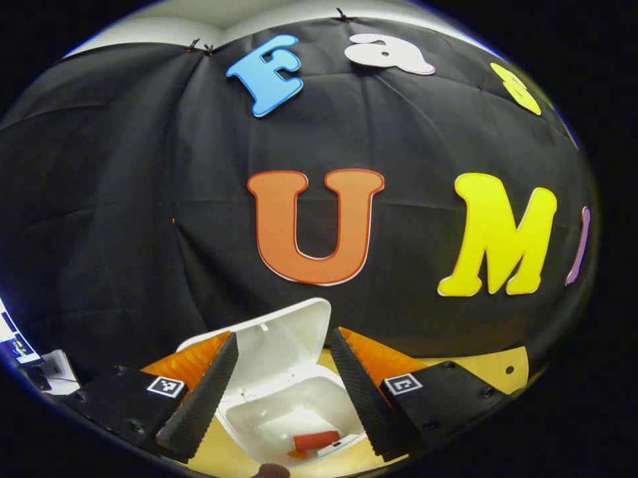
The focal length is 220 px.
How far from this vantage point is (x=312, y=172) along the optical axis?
0.435m

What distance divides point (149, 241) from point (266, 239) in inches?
14.56

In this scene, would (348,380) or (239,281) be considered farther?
(239,281)

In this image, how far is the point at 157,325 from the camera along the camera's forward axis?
49.4 centimetres

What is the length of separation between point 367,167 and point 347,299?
322 millimetres

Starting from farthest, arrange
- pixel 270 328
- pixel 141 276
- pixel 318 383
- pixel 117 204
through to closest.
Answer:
pixel 141 276, pixel 117 204, pixel 318 383, pixel 270 328

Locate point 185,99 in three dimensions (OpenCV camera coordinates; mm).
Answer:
(-423, -548, 459)

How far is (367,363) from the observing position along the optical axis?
9.1cm

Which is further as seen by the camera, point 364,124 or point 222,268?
point 222,268

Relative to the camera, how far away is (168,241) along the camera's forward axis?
0.531 m

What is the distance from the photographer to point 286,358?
0.228 metres

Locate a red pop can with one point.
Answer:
[315,441]

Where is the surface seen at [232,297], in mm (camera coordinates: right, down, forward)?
(-253, 197, 569)

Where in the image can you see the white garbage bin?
(290, 405)

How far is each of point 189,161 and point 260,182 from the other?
269 millimetres

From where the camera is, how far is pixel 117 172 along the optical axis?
0.367 m

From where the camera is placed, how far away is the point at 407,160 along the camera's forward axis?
0.373 meters

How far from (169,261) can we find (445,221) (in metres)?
0.741

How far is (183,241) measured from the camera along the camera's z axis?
555 millimetres
